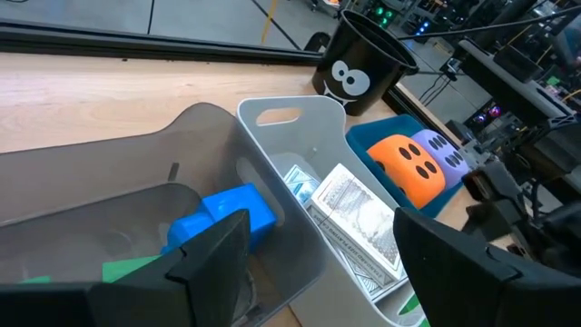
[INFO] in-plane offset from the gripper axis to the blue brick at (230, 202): Left by 5 centimeters, down by 3 centimeters.
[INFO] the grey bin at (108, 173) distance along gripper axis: 9 centimeters.
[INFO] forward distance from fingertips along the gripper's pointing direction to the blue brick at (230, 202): 7 centimeters.
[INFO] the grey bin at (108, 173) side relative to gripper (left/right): Left.
